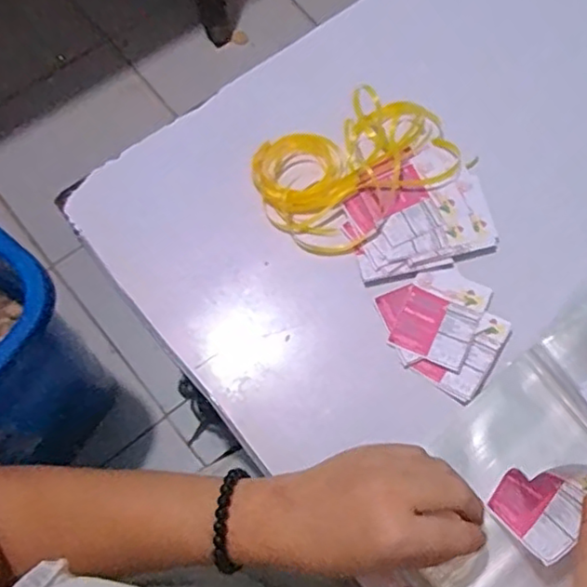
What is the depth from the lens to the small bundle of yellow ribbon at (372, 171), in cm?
51.7
